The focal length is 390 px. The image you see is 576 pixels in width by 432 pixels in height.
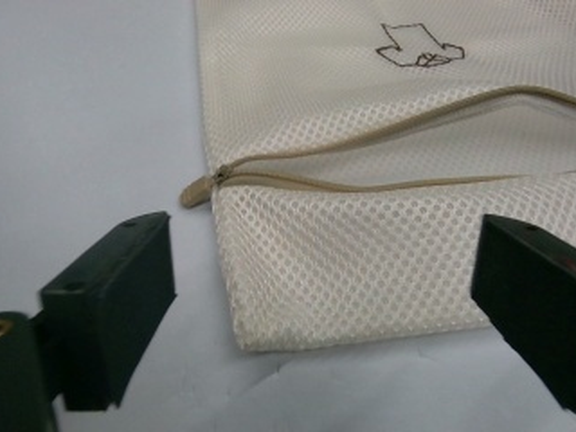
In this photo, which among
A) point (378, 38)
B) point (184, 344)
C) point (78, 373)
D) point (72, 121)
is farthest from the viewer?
point (378, 38)

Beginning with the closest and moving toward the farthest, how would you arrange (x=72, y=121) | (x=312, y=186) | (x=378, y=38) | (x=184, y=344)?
(x=184, y=344)
(x=312, y=186)
(x=72, y=121)
(x=378, y=38)

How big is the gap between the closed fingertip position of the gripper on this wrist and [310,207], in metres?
0.050

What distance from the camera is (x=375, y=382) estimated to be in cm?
13.2

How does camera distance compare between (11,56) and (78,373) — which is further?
(11,56)

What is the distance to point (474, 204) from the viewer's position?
158 mm

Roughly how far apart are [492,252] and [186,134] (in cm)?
16.3

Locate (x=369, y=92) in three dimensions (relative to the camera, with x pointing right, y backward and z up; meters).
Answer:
(0.046, -0.218, 0.069)

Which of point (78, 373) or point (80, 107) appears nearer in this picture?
point (78, 373)

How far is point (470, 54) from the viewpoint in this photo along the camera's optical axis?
0.867 ft

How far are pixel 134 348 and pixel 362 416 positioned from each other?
0.082 meters

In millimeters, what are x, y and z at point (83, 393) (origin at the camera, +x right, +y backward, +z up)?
(-35, -66, -30)

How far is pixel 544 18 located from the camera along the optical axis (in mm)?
302

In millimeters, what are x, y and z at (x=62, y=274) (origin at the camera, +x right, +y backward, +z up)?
(-40, -69, -10)

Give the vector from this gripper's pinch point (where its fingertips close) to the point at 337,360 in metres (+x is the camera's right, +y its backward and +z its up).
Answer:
(0.008, -0.022, -0.043)

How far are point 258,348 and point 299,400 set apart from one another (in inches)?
0.86

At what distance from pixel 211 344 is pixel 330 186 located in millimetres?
83

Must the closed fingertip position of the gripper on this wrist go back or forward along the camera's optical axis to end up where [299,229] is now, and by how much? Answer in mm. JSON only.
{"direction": "forward", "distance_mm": 48}

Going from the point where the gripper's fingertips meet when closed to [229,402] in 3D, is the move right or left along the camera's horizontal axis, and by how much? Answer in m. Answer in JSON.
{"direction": "left", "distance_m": 0.028}

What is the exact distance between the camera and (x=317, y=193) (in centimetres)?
16.5

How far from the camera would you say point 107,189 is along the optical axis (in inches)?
7.11

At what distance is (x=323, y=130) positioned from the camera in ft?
0.625

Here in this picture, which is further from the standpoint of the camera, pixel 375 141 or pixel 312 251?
pixel 375 141

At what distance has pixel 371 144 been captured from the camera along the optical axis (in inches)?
7.63

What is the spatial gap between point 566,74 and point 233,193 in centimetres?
23.8

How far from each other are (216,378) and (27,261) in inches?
3.60

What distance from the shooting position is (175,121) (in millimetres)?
213
